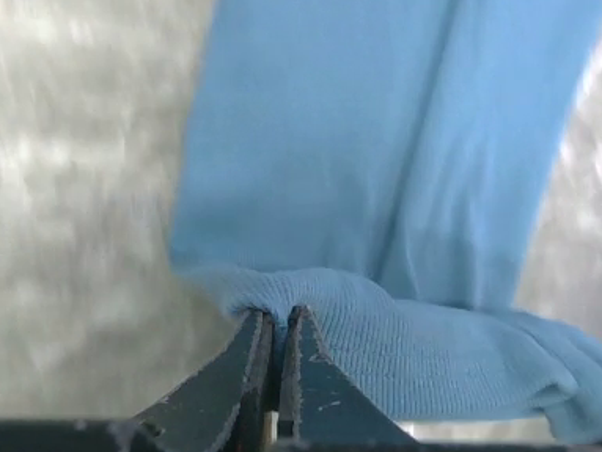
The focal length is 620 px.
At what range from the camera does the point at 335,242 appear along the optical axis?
0.846 feet

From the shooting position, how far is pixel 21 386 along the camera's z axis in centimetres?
21.8

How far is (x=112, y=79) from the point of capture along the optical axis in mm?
215

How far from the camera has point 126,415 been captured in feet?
0.77

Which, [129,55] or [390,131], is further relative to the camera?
[390,131]

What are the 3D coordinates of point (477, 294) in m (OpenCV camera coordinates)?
(0.084, 0.033, 0.290)

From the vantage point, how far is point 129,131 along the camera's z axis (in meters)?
0.22

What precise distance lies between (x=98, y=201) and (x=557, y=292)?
24.0 cm

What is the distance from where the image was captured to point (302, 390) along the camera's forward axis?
0.09 m

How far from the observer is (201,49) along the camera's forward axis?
0.743 ft

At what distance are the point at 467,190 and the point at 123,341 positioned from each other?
0.535ft

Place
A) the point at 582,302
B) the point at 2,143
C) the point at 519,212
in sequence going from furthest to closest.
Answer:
1. the point at 582,302
2. the point at 519,212
3. the point at 2,143

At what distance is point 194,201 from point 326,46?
8.1 centimetres

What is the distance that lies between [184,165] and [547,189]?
18.8 centimetres

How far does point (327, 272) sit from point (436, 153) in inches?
2.92

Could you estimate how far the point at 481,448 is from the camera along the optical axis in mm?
33

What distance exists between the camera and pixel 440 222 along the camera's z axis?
0.910 ft

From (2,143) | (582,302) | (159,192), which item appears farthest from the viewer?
(582,302)

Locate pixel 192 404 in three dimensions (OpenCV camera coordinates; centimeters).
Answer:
(-1.5, 2.5, 8.5)

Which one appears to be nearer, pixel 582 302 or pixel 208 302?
pixel 208 302

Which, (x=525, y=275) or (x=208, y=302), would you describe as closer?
(x=208, y=302)

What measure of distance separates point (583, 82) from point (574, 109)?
1.4cm

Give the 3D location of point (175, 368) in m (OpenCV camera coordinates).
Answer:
(-0.049, 0.056, 0.241)
